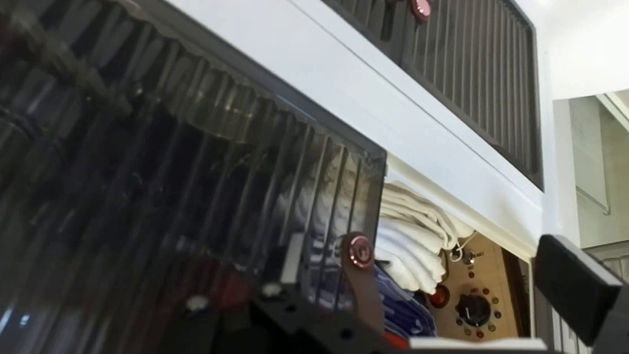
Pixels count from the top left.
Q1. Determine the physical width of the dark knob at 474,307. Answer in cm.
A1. 3.0 cm

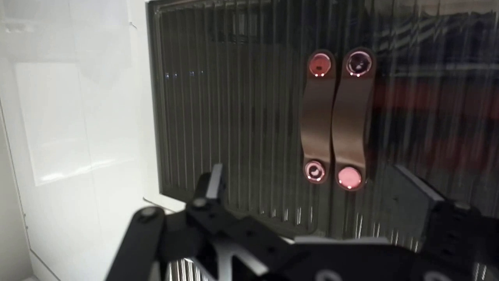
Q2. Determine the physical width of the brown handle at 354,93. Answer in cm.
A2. 2.1 cm

